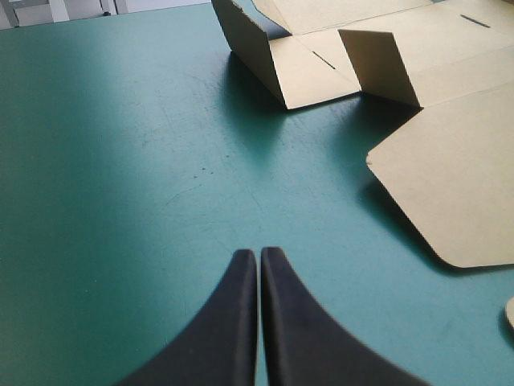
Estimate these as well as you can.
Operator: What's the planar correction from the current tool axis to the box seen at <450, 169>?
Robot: Right by 19.8cm, then down by 6.7cm
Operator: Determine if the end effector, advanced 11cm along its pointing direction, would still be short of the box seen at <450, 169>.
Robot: Yes
